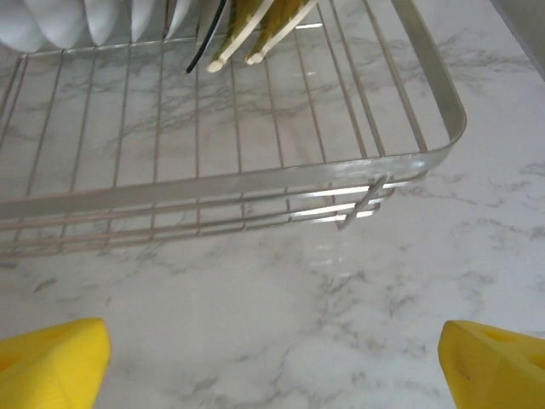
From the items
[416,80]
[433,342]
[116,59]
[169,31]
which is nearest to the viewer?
[433,342]

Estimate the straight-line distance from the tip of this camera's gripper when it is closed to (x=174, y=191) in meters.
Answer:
0.071

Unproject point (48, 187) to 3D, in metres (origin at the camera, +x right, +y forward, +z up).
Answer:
(-0.179, 0.266, 0.016)

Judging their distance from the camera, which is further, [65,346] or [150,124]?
[150,124]

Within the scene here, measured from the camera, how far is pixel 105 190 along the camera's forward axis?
0.129 m

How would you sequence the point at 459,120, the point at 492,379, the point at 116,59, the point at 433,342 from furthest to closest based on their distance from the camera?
the point at 116,59
the point at 433,342
the point at 459,120
the point at 492,379

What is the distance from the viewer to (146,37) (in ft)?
1.126

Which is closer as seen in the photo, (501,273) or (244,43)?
(501,273)

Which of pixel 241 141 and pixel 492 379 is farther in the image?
pixel 241 141

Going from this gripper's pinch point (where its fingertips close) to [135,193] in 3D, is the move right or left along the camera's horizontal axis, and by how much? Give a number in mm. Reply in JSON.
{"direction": "left", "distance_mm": 54}

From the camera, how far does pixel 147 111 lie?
299 mm

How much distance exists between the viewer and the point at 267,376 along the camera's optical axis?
0.651 feet

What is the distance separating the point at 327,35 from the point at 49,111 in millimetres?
273

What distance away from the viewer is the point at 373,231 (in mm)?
238

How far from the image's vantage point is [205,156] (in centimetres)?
27.3

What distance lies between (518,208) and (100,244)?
0.994 feet

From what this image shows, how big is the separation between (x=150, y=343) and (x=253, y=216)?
0.103m

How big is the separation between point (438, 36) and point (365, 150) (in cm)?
16.5

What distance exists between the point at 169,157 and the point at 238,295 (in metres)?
0.129

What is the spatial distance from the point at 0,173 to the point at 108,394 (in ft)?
0.668

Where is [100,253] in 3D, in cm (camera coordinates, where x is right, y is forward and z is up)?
(-12.2, 23.8, -3.3)

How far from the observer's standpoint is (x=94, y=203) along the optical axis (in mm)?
133

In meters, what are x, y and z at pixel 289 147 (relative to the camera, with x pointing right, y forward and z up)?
(0.014, 0.274, 0.049)

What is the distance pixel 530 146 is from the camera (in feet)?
0.874

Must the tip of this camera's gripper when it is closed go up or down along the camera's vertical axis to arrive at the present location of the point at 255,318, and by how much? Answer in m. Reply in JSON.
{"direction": "down", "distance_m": 0.035}

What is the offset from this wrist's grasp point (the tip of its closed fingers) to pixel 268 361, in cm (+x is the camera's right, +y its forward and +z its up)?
(-0.3, 10.9, -5.7)

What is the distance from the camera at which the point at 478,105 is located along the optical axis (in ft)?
0.944
